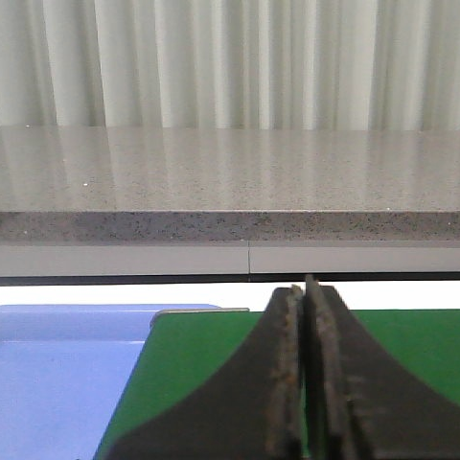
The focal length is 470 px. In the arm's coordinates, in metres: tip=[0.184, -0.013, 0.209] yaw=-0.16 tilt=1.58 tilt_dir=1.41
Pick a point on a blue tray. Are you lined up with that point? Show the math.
Blue tray: at (62, 374)
Going straight down, the gripper lands: below the image
Gap right in the image: about -0.203 m
Gap up in the image: about 0.249 m
Image right, in the arm's axes = (cos(yaw), sin(yaw)) = (cos(-0.16), sin(-0.16)) = (0.987, -0.159)
Image up, in the arm's axes = (-sin(yaw), cos(yaw)) = (0.159, 0.987)
Move = gap right * image right + gap up * image up = -0.203 * (0.987, -0.159) + 0.249 * (0.159, 0.987) = (-0.161, 0.278) m
Goal = tip + move = (0.184, -0.013) + (-0.161, 0.278) = (0.023, 0.265) m
Length of the move = sqrt((-0.161)^2 + 0.278^2) = 0.321 m
Lined up (within 0.02 m)? 0.321 >= 0.02, so no
